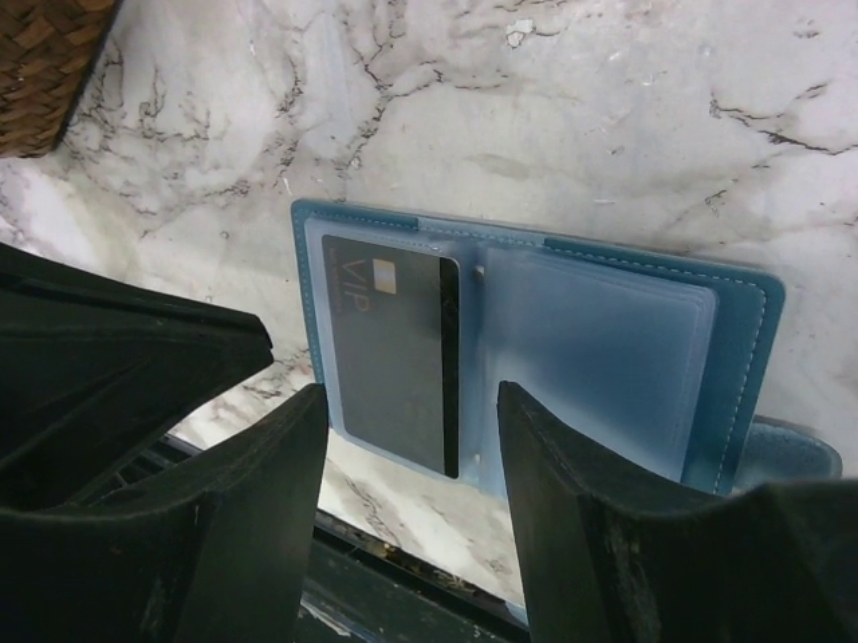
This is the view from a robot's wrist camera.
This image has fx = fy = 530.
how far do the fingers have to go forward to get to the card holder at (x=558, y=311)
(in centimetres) 1.4 cm
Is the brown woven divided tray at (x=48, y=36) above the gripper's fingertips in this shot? yes
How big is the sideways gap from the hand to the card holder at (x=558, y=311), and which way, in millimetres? right: 40 mm
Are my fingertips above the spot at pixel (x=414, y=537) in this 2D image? yes
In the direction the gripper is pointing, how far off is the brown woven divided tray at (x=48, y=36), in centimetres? 13.5 cm
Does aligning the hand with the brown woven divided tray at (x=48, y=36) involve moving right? no
